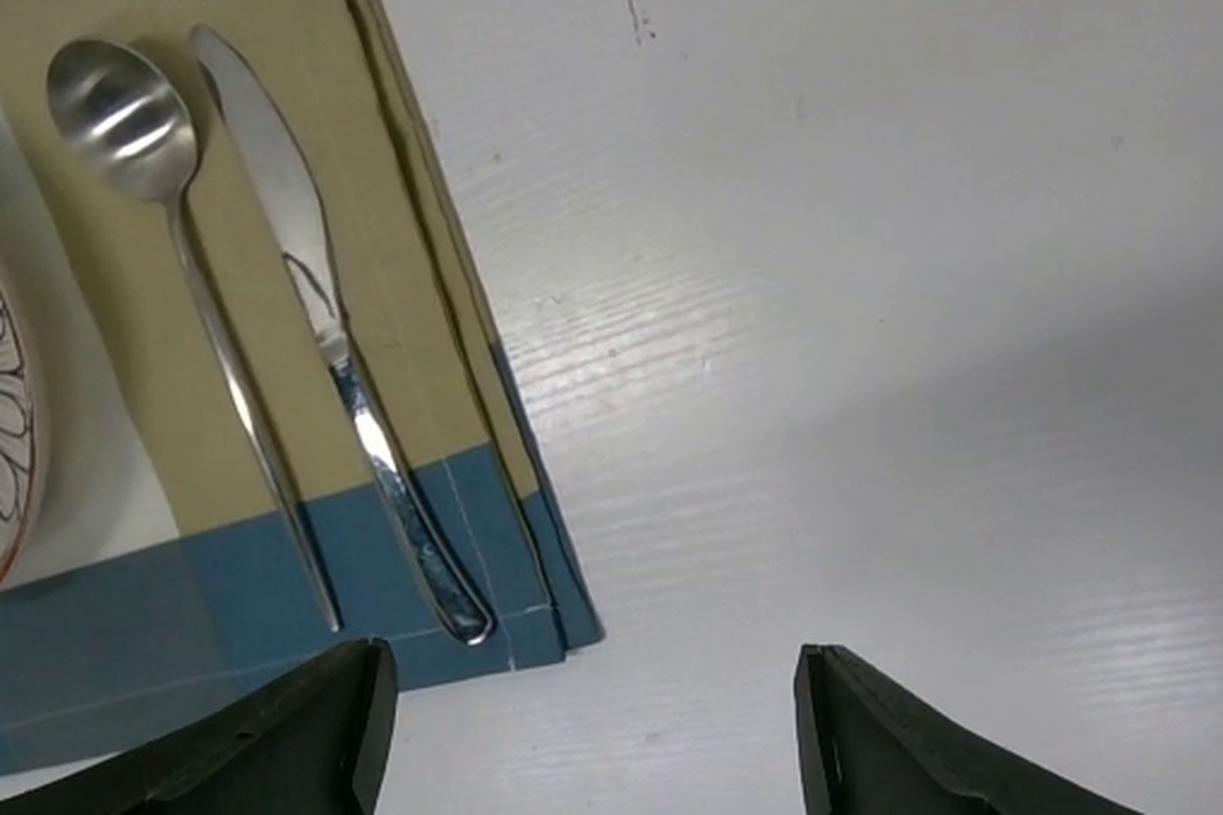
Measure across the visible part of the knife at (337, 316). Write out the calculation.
Real span ≈ 21.6 cm
Edge pixels: (222, 39), (473, 643)
Apparent span = √((473 - 222)² + (643 - 39)²) = 654 px
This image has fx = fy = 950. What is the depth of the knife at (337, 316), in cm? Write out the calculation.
Depth = focal length · real span / apparent span = 950 · 21.6 / 654 = 31.4 cm
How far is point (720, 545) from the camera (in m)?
0.303
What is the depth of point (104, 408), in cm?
35.6
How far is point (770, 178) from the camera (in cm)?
26.9
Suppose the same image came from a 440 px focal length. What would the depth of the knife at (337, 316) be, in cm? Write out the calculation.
Depth = focal length · real span / apparent span = 440 · 21.6 / 654 = 14.5 cm
